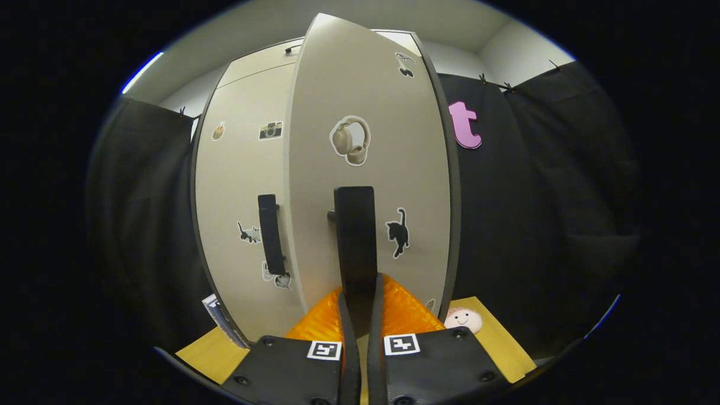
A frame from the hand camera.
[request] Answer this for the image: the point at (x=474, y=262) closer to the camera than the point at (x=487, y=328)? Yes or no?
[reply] no
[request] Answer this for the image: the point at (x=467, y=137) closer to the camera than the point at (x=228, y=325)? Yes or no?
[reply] no
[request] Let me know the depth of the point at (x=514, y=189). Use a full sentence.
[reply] By my estimate, the point at (x=514, y=189) is 72 cm from the camera.
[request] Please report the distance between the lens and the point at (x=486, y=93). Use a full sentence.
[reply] From the lens, the point at (x=486, y=93) is about 75 cm away.
